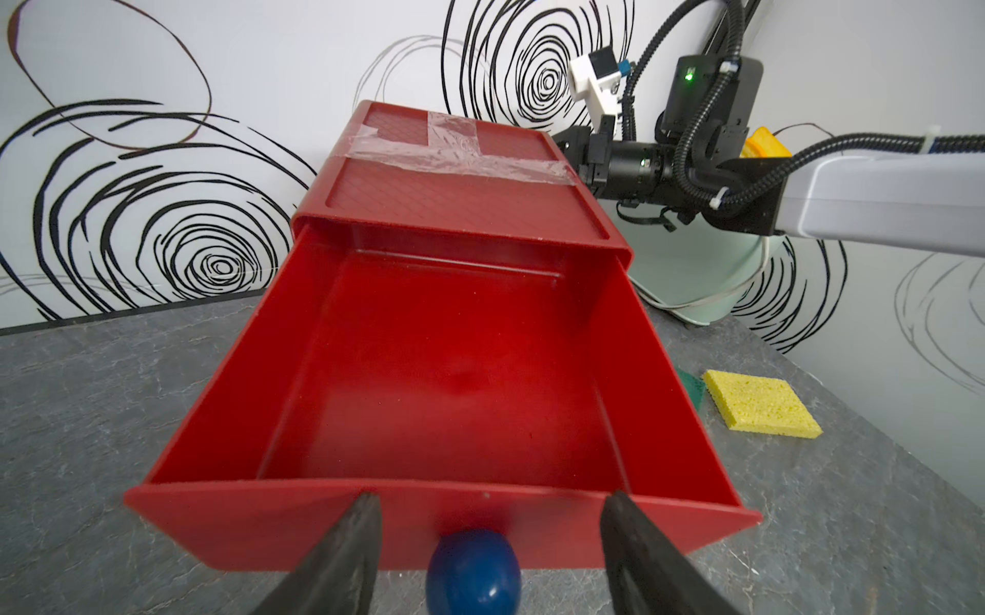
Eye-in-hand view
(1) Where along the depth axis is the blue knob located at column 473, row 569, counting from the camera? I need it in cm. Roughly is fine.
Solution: 11
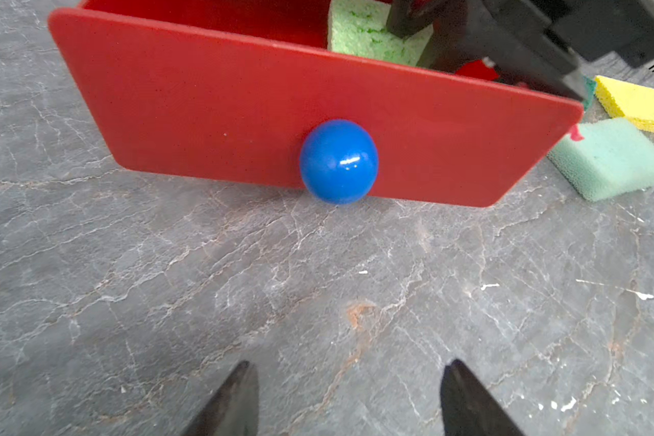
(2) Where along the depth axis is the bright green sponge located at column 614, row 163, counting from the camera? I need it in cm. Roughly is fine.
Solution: 32
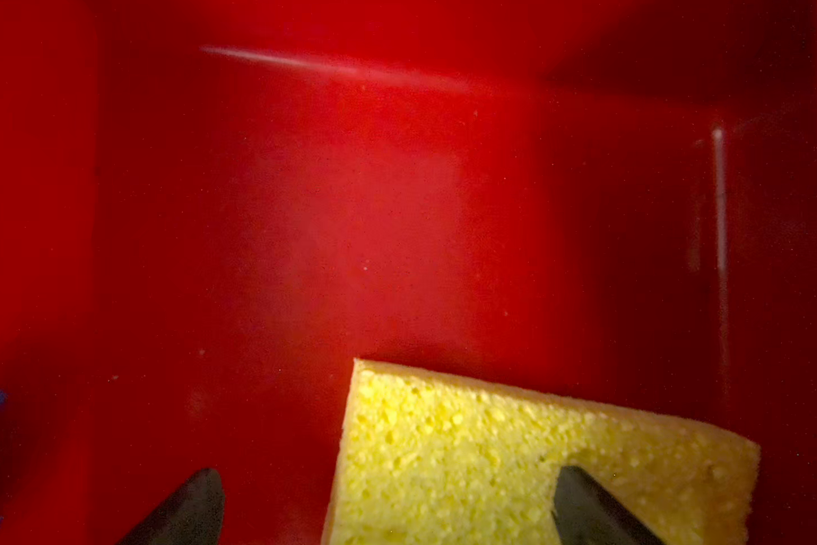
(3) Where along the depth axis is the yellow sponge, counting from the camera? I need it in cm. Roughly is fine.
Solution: 10
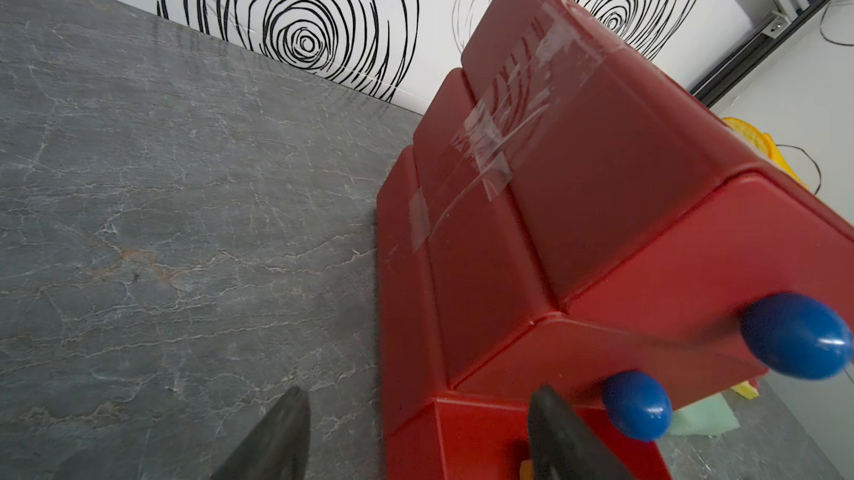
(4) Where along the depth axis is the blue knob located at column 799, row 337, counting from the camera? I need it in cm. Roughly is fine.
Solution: 13
